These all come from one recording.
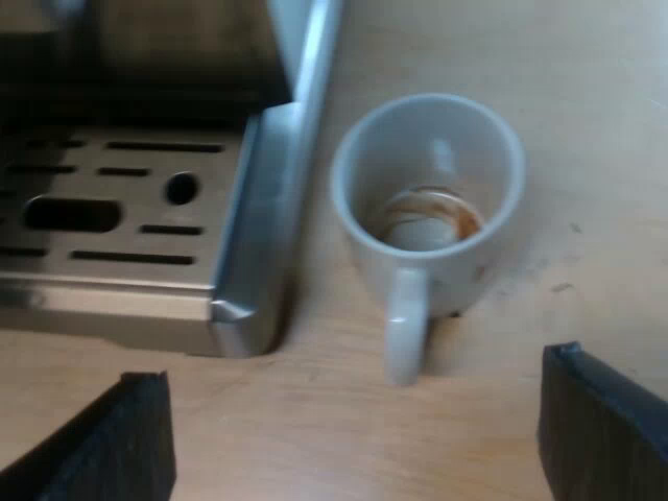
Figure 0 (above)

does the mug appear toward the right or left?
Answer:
right
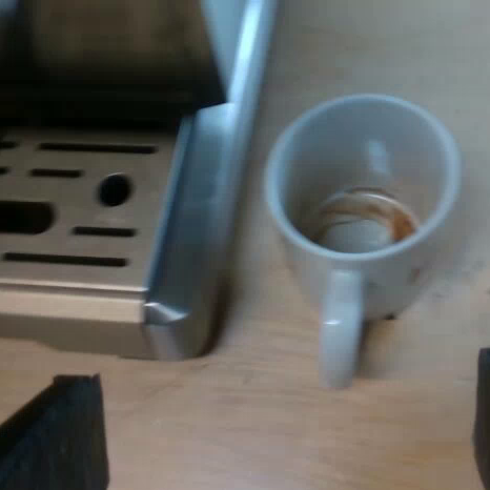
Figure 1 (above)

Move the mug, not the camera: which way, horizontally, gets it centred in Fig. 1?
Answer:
left
